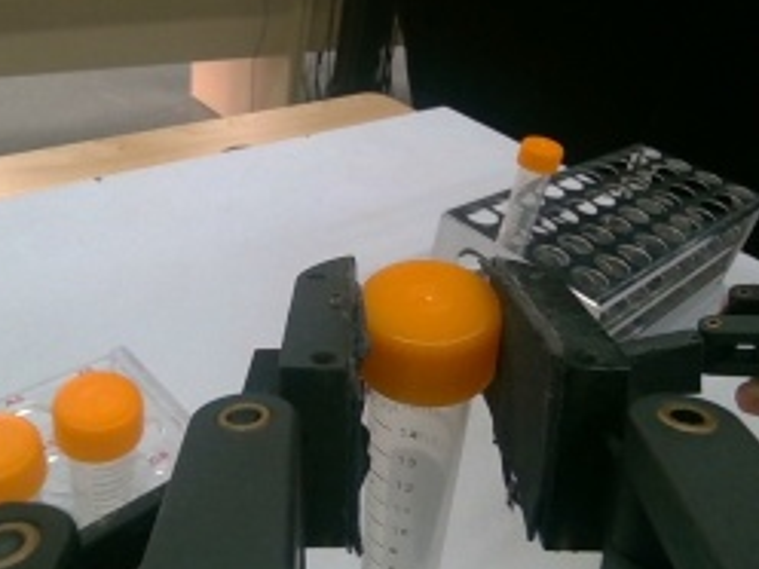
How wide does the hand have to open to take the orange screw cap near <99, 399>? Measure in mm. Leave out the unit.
20
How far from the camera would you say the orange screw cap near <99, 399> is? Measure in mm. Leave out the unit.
159
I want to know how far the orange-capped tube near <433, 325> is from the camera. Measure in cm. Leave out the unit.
9.4
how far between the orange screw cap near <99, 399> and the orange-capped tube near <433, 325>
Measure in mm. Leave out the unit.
99
